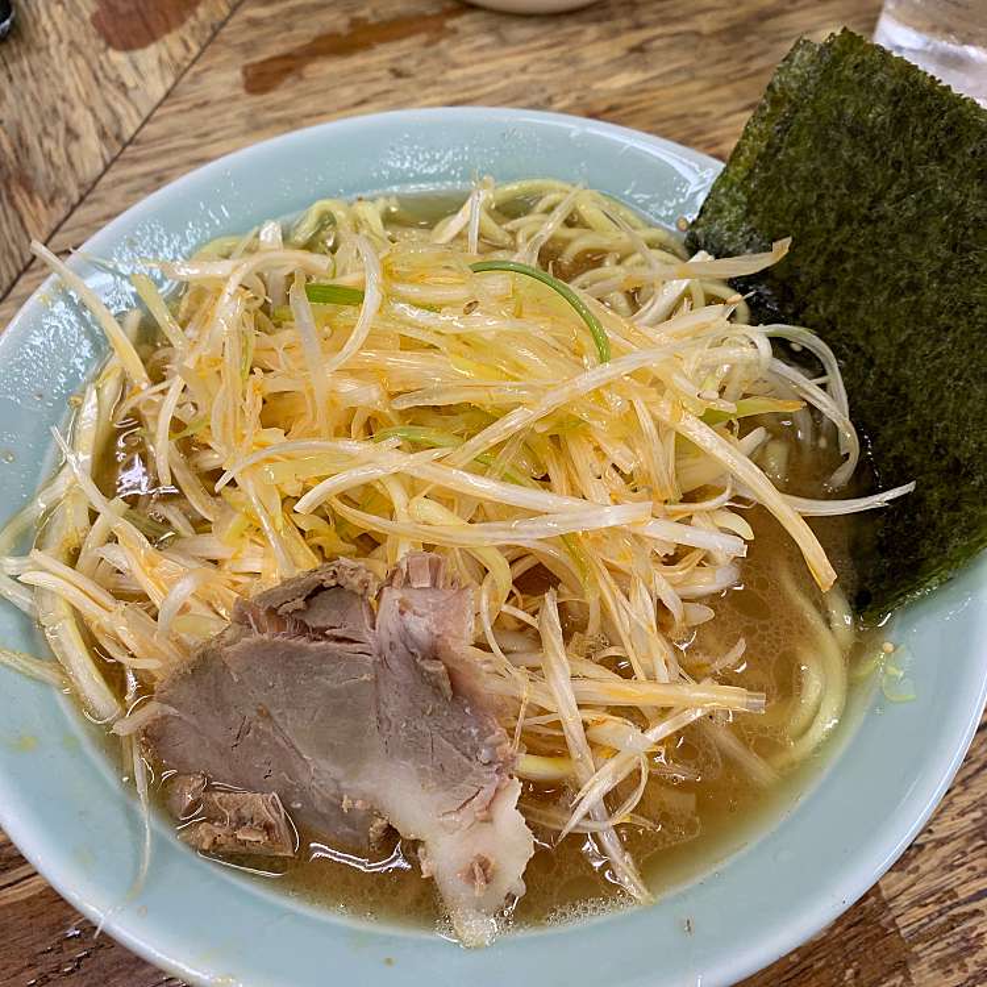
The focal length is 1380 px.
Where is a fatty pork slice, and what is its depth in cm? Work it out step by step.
Position in the image: (361, 724)
Edge pixels: (232, 627), (532, 850)
Size in pixels = √((532 - 232)² + (850 - 627)²) = 374 px
True size ≈ 7.6 cm
Distance = focal length × true size / size in pixels = 1380 × 7.6 / 374 = 28.0 cm
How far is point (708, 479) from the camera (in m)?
0.33
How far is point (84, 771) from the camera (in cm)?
28.6
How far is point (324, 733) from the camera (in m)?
0.28
